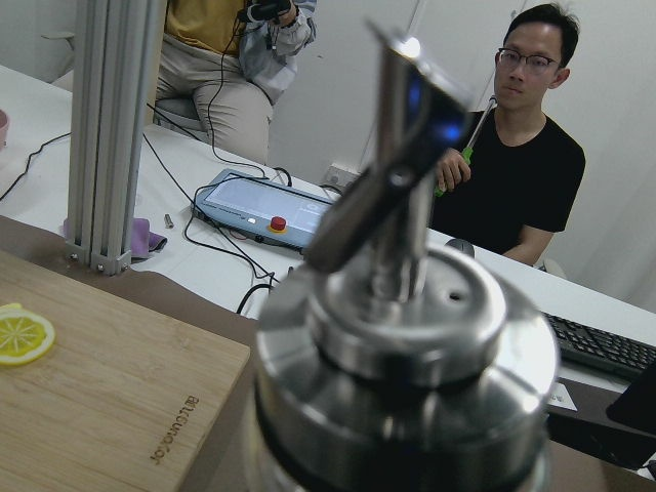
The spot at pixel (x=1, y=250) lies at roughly 0.50 m from the camera.
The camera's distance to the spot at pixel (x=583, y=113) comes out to 2.07 m.
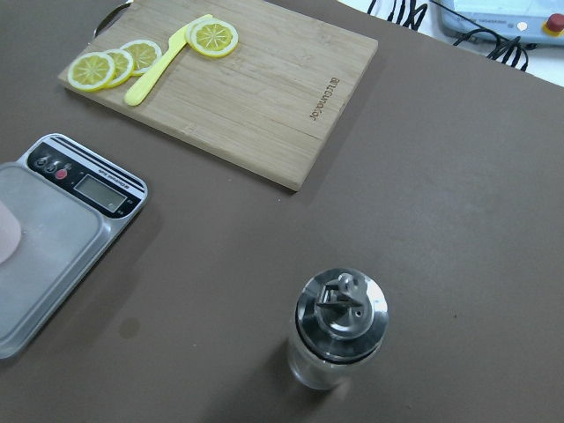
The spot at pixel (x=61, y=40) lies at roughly 0.54 m from the camera.
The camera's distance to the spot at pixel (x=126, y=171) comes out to 0.43 m.
